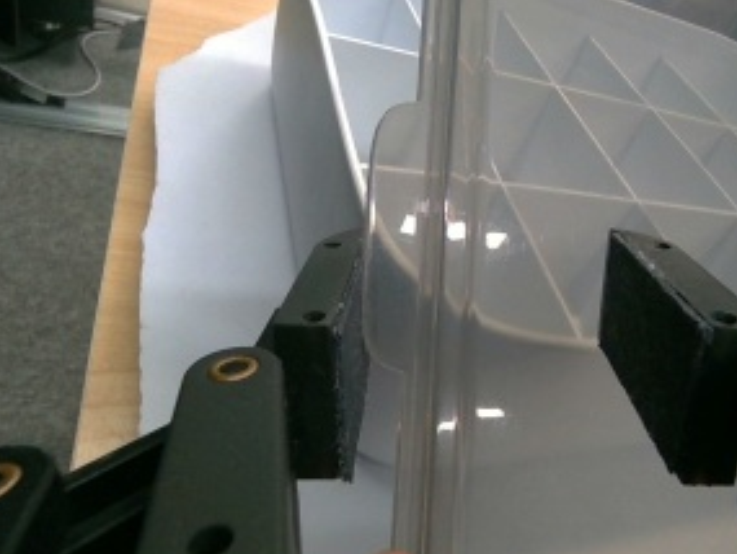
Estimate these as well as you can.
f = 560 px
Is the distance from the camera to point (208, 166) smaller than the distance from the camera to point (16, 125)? yes
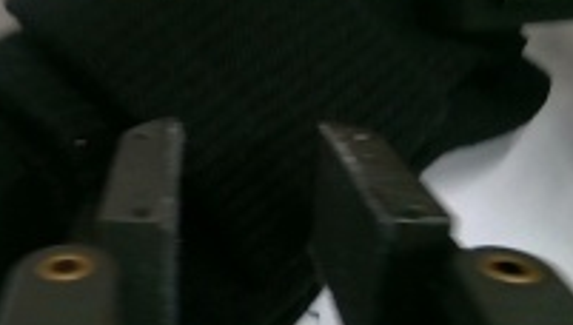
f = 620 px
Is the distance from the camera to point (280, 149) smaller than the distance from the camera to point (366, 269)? no
